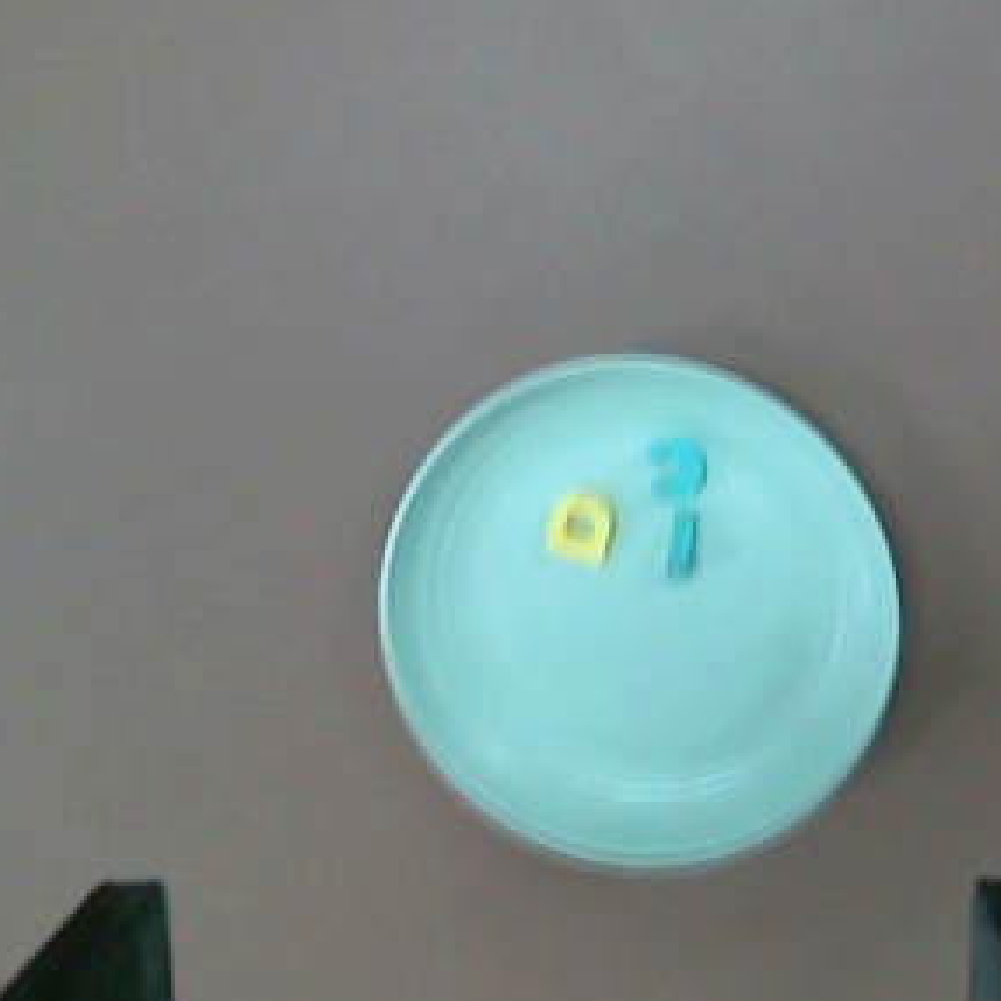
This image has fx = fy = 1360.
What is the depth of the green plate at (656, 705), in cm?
52.1
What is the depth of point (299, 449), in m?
0.54
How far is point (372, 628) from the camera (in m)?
0.55
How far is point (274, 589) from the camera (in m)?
0.55
